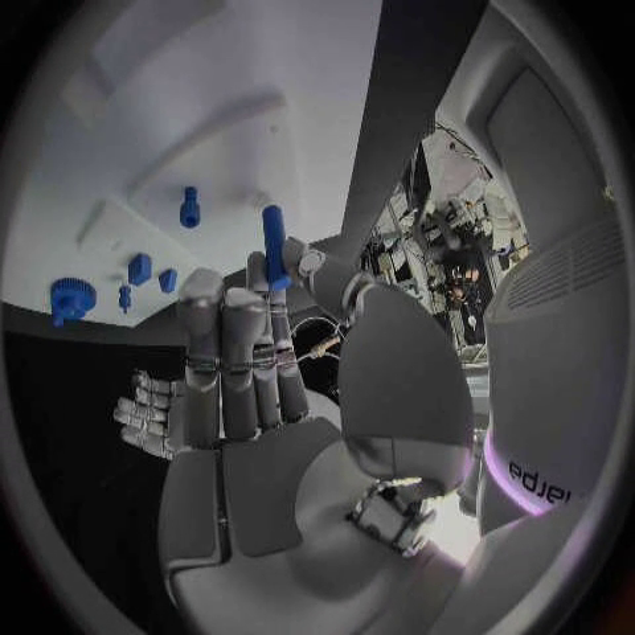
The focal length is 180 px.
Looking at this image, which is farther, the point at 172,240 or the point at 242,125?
the point at 172,240

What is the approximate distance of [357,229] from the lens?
224 mm

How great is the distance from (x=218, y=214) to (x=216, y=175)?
0.034 metres

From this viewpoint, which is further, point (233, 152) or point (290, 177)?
point (290, 177)

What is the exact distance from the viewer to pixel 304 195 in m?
0.137

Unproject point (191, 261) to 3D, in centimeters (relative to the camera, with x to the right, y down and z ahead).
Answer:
(-12.7, -4.6, 15.8)

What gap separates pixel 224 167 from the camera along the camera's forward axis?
8.6 cm

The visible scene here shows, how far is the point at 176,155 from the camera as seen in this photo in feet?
0.210

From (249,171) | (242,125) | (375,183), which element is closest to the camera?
(242,125)

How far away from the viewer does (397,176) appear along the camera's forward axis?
0.143 m

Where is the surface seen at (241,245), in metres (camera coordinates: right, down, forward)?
(-0.074, -0.059, 0.170)

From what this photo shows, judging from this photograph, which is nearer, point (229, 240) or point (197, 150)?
point (197, 150)

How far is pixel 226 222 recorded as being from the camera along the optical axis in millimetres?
131

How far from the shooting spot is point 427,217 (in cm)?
199.4

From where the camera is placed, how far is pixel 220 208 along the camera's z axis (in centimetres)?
11.3

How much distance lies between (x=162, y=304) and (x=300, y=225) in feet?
0.732

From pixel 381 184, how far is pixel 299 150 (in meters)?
0.097

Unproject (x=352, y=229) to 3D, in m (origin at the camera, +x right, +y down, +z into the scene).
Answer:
(0.053, -0.092, 0.222)

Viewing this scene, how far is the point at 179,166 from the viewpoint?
69mm

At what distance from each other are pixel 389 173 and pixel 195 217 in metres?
0.164

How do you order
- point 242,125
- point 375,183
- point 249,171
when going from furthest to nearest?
1. point 375,183
2. point 249,171
3. point 242,125

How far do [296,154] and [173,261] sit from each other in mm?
142

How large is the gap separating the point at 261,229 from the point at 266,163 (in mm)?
67
